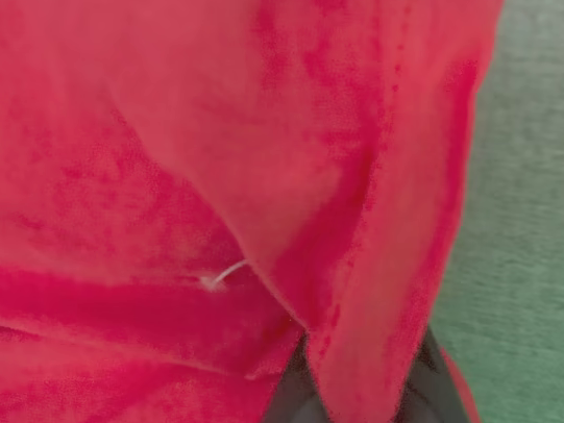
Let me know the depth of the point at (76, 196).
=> The depth is 10.8 cm.
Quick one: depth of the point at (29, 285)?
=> Depth: 11.6 cm.
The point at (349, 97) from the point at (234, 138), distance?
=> Somewhere around 2.2 cm.
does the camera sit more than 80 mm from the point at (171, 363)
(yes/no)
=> Yes.
